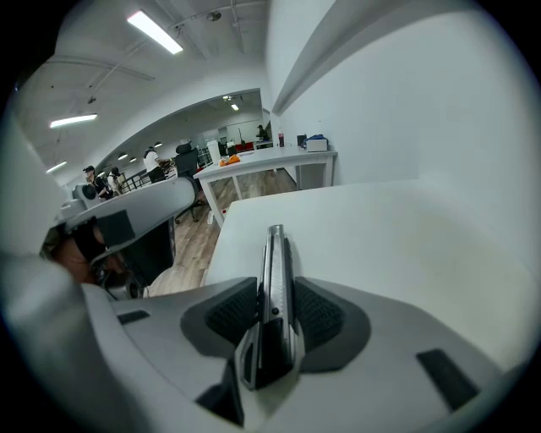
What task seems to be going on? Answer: Picking up or placing a slim handheld tool.
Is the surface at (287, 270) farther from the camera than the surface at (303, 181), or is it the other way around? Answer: surface at (303, 181)
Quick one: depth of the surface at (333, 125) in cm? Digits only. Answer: 72.3
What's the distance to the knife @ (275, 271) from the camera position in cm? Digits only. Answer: 11.1
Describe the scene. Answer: A wide-angle view shows a gripper over a white tabletop, with a slim silver and black tool between its jaws. Beyond it is a bright room with white walls, a wood-look floor and more white tables. A few people are in the background on the left.
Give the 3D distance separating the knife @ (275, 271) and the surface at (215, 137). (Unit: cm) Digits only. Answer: 550.5
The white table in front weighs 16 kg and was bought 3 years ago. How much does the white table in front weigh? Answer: The white table in front weighs 16 kg.
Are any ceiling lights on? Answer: Yes, several ceiling lights are on.
